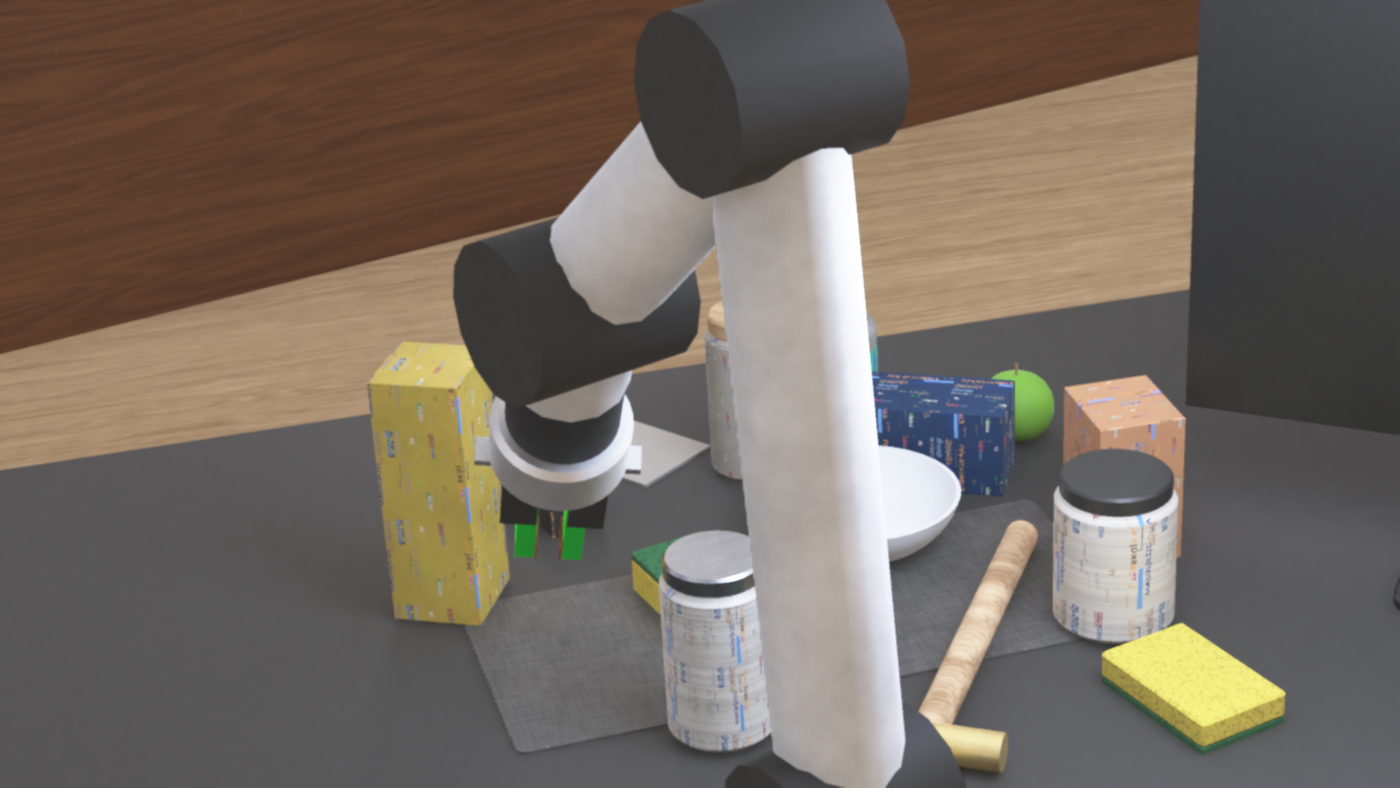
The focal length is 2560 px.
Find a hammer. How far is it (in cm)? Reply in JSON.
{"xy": [973, 651], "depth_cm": 182.9}
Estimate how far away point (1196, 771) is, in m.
1.725
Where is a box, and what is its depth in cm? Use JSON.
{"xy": [437, 485], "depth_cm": 189.3}
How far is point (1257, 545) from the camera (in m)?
1.994
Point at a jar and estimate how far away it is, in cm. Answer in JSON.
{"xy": [1115, 545], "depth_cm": 182.8}
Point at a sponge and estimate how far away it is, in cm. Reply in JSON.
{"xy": [1193, 688], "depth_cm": 177.0}
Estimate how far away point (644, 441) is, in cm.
220.3
